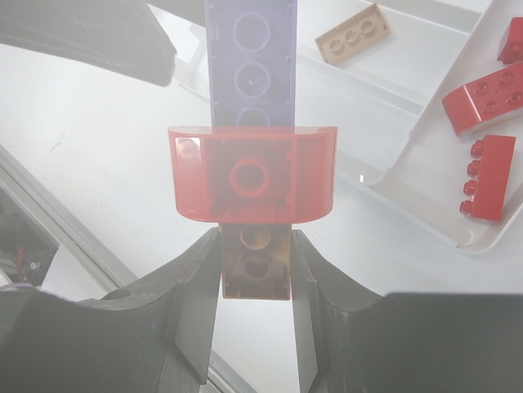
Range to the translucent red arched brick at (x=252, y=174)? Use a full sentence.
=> In this image, the depth of the translucent red arched brick at (x=252, y=174) is roughly 11 cm.
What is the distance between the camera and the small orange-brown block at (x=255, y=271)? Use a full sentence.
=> The depth of the small orange-brown block at (x=255, y=271) is 14 cm.
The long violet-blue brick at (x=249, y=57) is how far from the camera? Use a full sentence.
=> Measured from the camera, the long violet-blue brick at (x=249, y=57) is 11 cm away.
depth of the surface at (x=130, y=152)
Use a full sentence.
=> The surface at (x=130, y=152) appears at a camera distance of 43 cm.
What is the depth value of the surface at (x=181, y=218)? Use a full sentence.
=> The surface at (x=181, y=218) appears at a camera distance of 39 cm.
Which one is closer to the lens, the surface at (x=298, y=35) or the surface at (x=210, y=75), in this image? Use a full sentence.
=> When the surface at (x=298, y=35) and the surface at (x=210, y=75) are compared by distance to the camera, the closer is the surface at (x=210, y=75).
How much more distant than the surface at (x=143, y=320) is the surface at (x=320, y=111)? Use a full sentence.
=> Subtracting the depth of the surface at (x=143, y=320) from that of the surface at (x=320, y=111) gives 27 cm.
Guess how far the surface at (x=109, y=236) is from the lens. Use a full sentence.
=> The surface at (x=109, y=236) has a depth from the camera of 44 cm.
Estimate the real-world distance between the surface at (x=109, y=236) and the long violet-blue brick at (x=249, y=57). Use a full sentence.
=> The actual distance between the surface at (x=109, y=236) and the long violet-blue brick at (x=249, y=57) is close to 40 cm.
